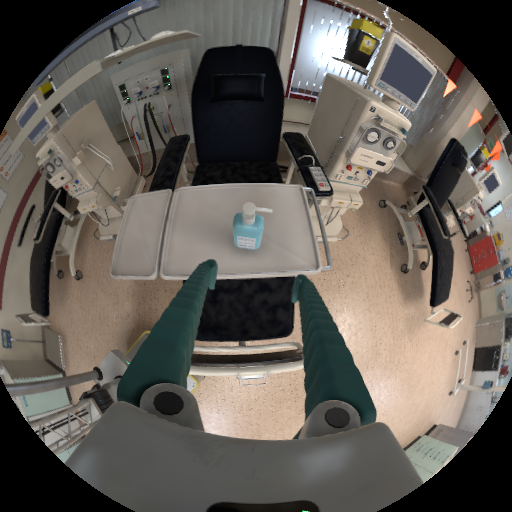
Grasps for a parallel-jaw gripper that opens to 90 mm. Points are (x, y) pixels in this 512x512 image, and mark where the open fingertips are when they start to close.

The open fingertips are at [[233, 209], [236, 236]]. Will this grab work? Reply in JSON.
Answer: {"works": false, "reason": "misses"}

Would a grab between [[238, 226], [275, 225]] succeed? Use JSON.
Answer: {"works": false, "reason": "slips"}

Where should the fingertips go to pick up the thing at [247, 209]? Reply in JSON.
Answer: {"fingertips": [[238, 216], [273, 215]]}

